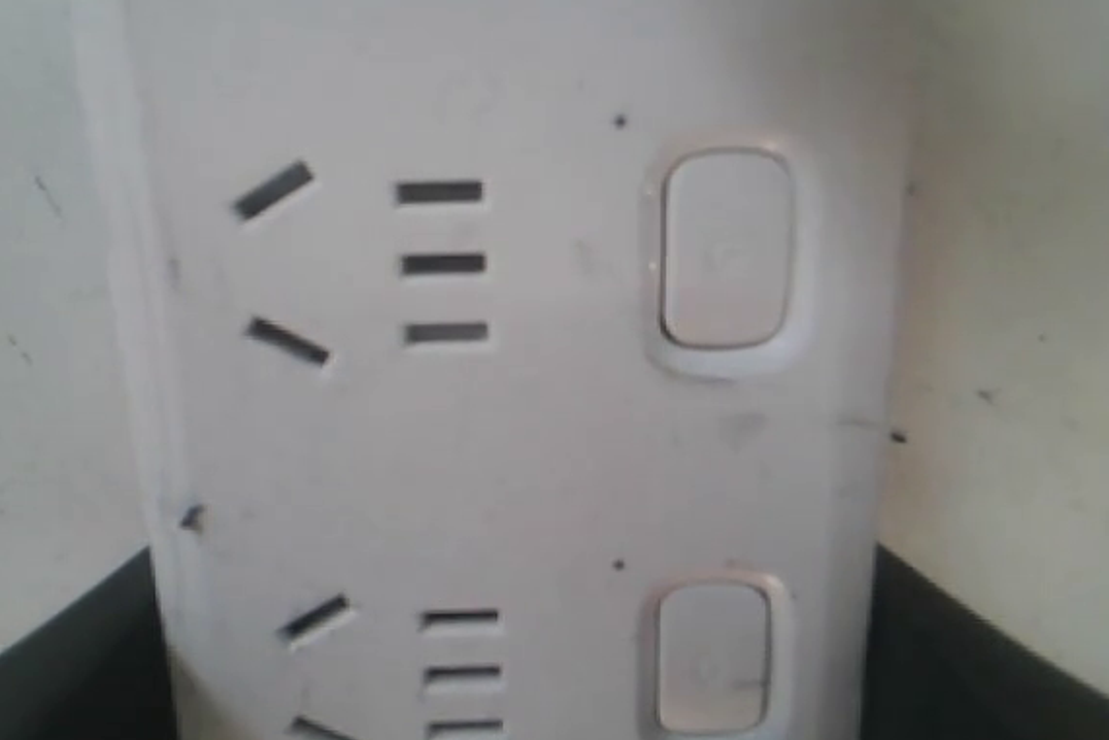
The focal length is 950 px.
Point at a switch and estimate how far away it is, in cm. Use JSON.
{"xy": [727, 197], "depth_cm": 7.1}
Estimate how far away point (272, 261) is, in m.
0.072
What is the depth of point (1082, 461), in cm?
12.6
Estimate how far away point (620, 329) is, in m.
0.074
